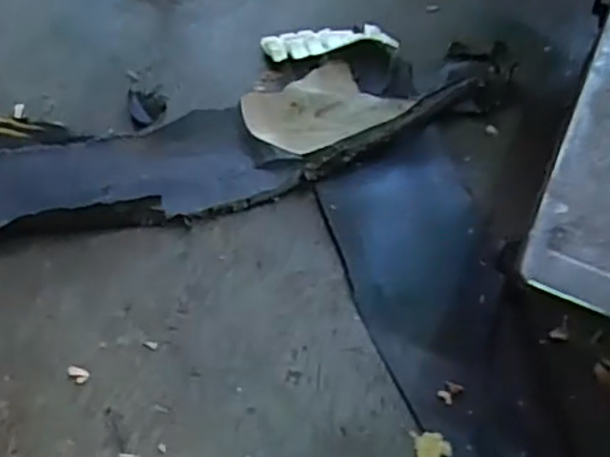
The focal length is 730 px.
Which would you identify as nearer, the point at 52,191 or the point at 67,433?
the point at 67,433

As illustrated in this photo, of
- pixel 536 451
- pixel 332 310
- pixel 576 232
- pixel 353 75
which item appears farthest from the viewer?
pixel 353 75

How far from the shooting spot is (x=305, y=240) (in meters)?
0.630

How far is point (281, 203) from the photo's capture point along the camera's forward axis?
65.0cm

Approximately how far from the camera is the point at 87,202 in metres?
0.633

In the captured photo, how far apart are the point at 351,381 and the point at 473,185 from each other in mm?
196

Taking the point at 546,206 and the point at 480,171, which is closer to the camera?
the point at 546,206

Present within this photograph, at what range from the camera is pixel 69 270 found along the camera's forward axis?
61.5cm

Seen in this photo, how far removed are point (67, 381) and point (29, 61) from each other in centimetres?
34.3

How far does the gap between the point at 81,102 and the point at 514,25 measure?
43.4 cm

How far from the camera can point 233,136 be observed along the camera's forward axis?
680mm

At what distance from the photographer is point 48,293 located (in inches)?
23.80

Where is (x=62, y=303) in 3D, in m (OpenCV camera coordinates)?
(-0.203, 0.063, 0.601)

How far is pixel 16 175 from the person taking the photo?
2.076 ft

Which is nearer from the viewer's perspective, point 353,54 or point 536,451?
point 536,451

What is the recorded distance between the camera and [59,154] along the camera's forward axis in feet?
2.151

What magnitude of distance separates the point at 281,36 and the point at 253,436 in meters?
0.398

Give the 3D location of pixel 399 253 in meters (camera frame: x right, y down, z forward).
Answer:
(0.078, 0.021, 0.609)

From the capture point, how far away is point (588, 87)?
1.352 ft

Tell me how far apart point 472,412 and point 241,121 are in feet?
1.073

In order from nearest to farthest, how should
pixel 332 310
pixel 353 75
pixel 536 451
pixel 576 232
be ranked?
pixel 576 232 < pixel 536 451 < pixel 332 310 < pixel 353 75

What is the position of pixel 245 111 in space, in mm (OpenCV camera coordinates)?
(-56, -110, 683)

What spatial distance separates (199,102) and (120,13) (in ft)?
0.490
